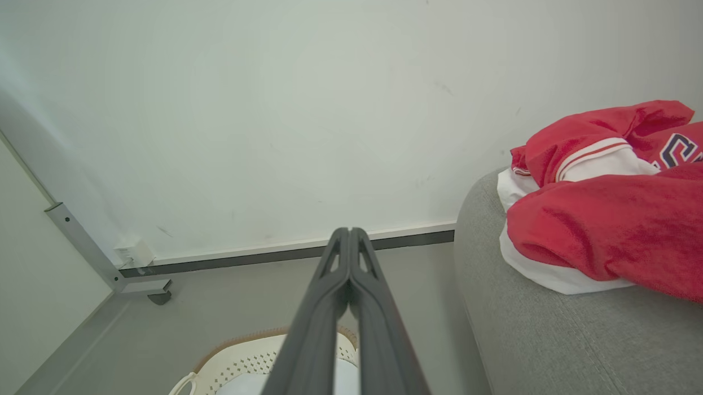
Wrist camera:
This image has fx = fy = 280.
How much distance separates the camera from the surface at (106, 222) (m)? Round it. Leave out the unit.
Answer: 0.90
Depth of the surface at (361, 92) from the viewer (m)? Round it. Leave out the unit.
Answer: 0.64
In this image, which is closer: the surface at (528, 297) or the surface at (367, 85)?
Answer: surface at (528, 297)
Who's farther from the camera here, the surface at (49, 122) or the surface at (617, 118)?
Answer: surface at (49, 122)
